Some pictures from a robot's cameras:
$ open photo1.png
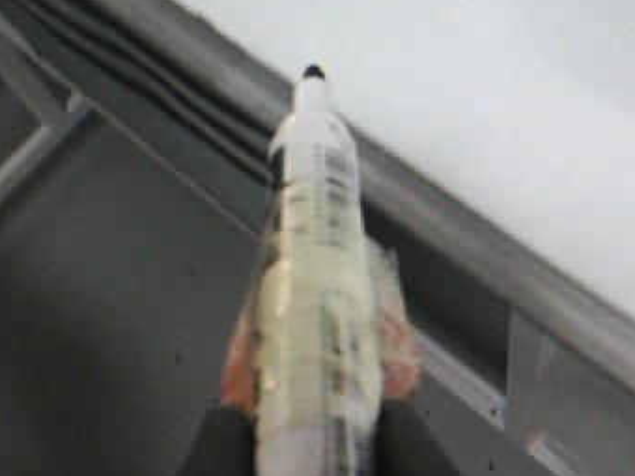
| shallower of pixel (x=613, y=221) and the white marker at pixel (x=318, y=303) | The white marker at pixel (x=318, y=303) |
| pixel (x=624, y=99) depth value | 24 cm |
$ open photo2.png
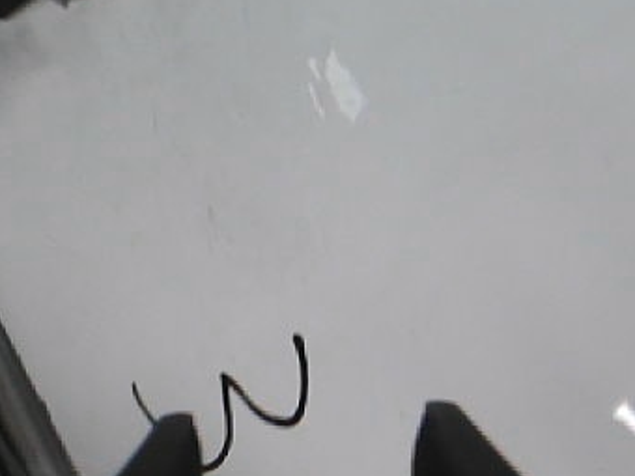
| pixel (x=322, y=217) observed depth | 36 cm |
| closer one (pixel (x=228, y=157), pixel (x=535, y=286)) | Pixel (x=535, y=286) |
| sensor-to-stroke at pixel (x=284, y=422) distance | 35 cm |
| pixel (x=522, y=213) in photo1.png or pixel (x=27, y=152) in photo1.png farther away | Pixel (x=27, y=152) in photo1.png |
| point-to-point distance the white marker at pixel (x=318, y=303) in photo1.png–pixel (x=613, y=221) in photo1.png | 17 cm |
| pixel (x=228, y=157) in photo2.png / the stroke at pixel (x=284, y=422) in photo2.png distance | 11 cm |
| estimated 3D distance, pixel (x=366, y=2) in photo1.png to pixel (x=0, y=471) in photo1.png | 106 cm |
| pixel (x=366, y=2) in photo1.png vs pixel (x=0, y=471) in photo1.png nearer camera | Pixel (x=366, y=2) in photo1.png |
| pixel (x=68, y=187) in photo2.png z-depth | 41 cm |
